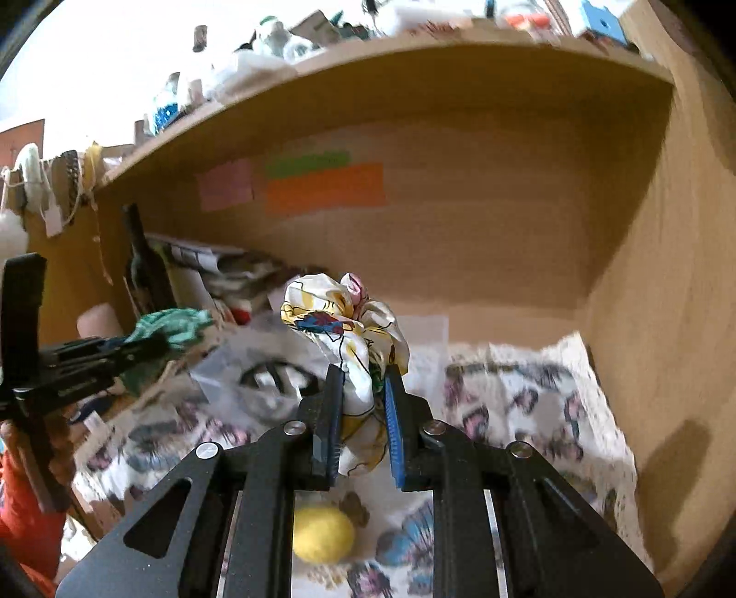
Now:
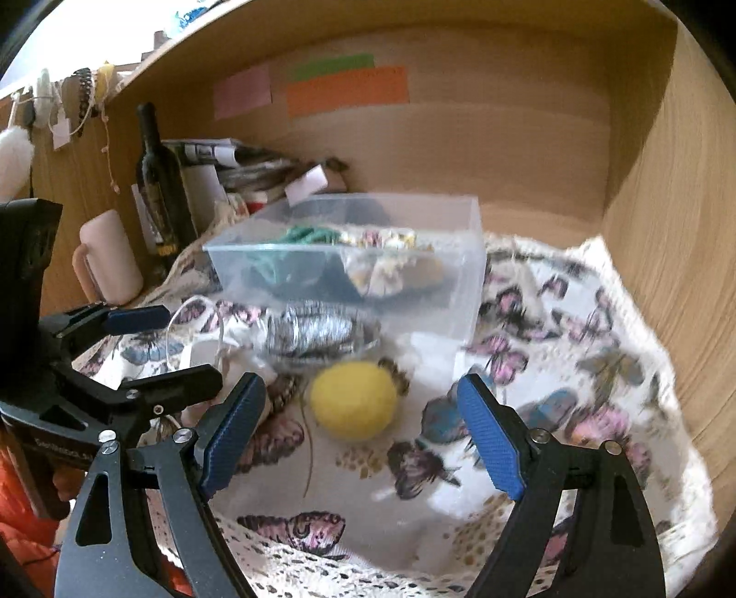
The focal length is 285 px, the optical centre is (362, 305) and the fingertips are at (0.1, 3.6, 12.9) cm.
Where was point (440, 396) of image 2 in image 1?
[395, 527]
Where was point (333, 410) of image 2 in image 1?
[301, 548]
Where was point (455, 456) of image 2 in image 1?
[399, 578]
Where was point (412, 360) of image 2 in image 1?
[374, 494]
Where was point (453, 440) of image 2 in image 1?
[400, 563]
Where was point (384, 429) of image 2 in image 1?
[342, 557]
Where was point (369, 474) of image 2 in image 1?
[333, 586]
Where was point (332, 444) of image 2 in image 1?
[305, 562]
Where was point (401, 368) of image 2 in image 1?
[364, 502]
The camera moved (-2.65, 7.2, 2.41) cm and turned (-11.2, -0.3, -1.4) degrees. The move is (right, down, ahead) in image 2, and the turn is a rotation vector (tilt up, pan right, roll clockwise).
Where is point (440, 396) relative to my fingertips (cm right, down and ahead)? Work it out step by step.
Match in image 1: (395, 527)
Lens distortion: too large to triangulate
Depth by eye ≈ 16.3 cm
Right of the camera ≈ 4.8 cm
Down from the camera ≈ 5.6 cm
Offset = (right, down, depth) - fingertips = (4.8, 5.6, 16.3) - (0.1, 3.6, 12.9) = (4.7, 2.0, 3.4) cm
If I closed now, would that point be between the fingertips? no
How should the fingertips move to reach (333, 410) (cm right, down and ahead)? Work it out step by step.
Match in image 1: (301, 548)
Lens distortion: too large to triangulate
Depth by eye ≈ 12.8 cm
Right of the camera ≈ -1.3 cm
Down from the camera ≈ 5.0 cm
Offset = (right, down, depth) - fingertips = (-1.3, 5.0, 12.8) - (0.1, 3.6, 12.9) = (-1.4, 1.4, -0.1) cm
If I closed now, would that point be between the fingertips? maybe
